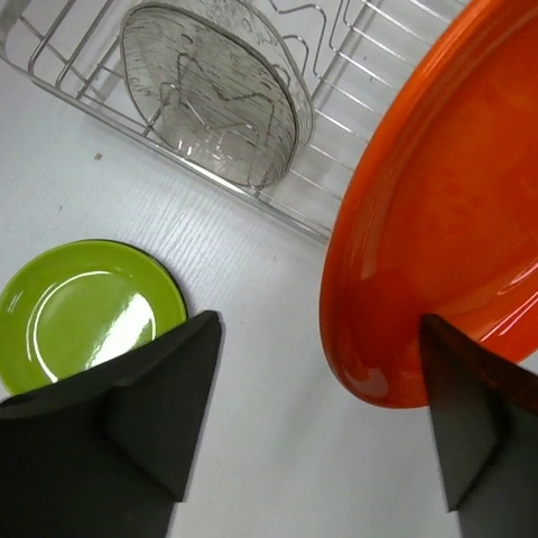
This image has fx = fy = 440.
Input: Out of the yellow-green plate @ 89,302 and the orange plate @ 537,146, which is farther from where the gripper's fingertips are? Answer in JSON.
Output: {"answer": "yellow-green plate"}
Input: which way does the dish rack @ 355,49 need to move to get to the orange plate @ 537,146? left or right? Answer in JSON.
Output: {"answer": "right"}
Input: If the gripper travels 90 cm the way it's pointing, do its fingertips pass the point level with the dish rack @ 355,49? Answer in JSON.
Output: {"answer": true}
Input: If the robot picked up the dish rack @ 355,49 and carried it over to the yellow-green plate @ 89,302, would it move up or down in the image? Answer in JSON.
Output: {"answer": "down"}
